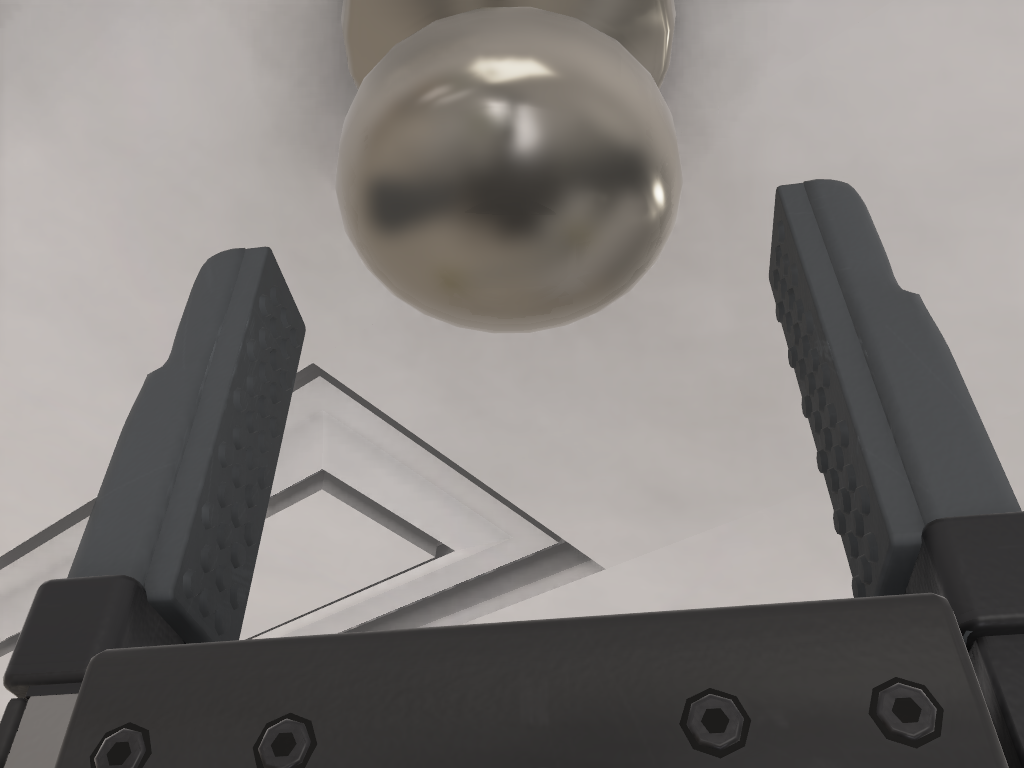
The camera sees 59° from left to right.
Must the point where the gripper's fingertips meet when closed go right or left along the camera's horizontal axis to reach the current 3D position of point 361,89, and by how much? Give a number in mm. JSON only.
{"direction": "left", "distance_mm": 24}

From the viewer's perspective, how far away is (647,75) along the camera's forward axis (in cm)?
13.2

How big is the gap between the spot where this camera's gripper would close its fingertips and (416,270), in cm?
1.8

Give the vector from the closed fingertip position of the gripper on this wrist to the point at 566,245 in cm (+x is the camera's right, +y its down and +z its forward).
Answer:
(0.6, -0.2, 0.2)

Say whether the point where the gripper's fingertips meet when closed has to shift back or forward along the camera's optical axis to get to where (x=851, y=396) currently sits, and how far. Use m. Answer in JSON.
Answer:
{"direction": "back", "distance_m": 0.035}

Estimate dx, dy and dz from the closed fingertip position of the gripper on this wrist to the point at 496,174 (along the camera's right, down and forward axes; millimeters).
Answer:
(-4, -11, -5)

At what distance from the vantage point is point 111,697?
7.2 centimetres

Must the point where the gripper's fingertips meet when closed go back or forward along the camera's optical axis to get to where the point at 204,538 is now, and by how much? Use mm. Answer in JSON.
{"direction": "back", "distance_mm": 31}

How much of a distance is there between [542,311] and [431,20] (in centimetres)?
6.0

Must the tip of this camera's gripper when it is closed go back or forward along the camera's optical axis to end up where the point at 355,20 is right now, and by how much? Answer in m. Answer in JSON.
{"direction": "forward", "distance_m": 0.036}

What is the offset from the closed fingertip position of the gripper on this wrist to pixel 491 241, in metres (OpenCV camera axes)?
(-0.005, -0.003, 0.001)

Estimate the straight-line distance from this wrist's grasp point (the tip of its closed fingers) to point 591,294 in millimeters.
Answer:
18

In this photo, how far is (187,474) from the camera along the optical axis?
0.101 m

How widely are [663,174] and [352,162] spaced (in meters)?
0.045

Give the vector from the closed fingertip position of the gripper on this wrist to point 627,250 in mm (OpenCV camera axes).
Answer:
(16, -3, 8)

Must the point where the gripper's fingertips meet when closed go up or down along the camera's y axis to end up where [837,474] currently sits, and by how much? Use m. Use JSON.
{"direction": "down", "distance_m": 0.028}

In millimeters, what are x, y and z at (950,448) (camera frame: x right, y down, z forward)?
(42, 6, 87)

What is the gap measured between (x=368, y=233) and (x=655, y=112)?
0.149ft

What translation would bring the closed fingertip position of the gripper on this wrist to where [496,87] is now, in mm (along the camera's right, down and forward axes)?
(-4, -22, -10)

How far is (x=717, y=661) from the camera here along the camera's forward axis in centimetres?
6.7
